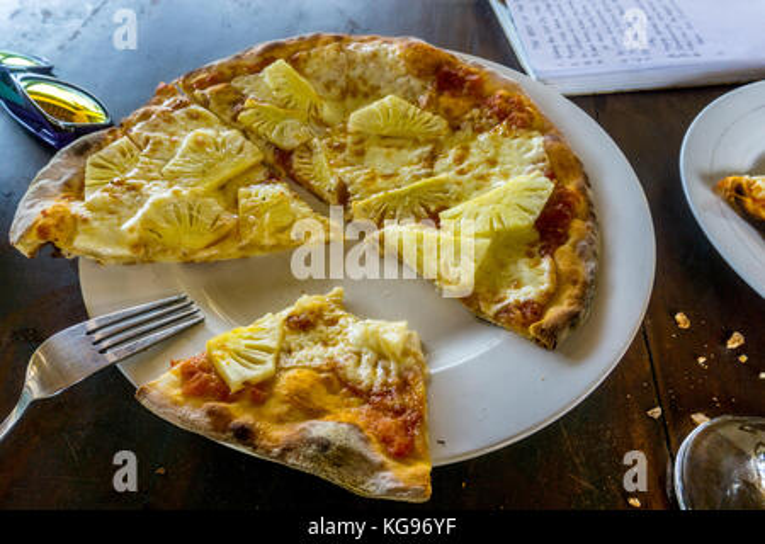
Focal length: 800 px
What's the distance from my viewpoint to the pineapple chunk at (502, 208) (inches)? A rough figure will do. 16 in
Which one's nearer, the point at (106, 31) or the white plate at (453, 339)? the white plate at (453, 339)
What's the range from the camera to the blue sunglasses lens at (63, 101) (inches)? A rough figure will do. 18 in
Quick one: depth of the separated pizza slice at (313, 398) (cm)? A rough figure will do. 34 cm
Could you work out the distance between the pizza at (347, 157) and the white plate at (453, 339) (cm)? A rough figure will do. 13 cm
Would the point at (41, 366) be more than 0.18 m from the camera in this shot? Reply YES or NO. YES
